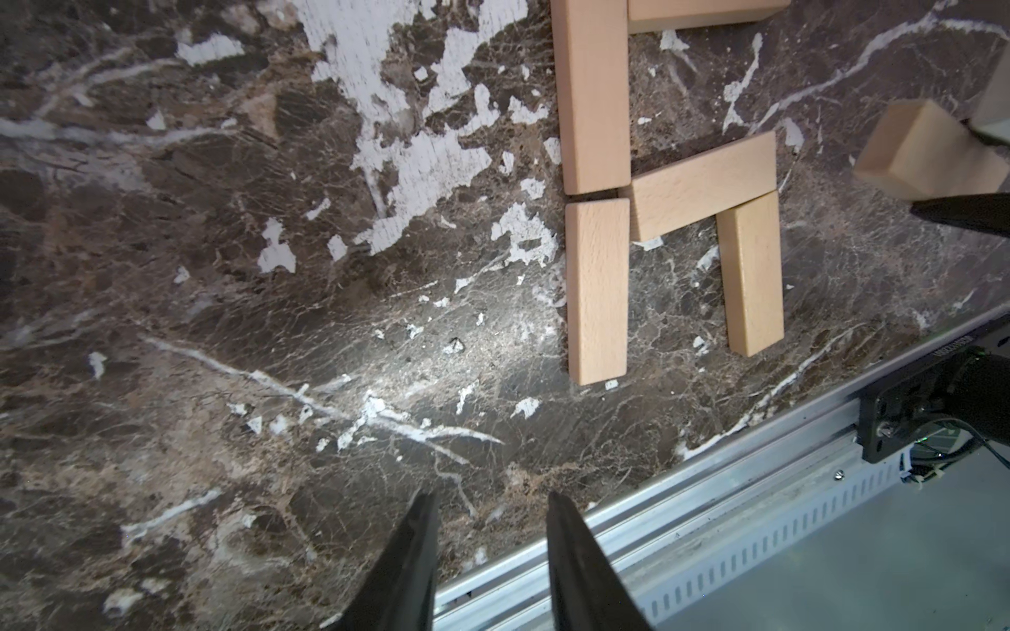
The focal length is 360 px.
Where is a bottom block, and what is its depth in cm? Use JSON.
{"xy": [597, 222], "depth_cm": 17.0}
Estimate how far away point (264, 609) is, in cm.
18.9
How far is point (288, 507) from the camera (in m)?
0.18
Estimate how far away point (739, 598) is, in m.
0.30
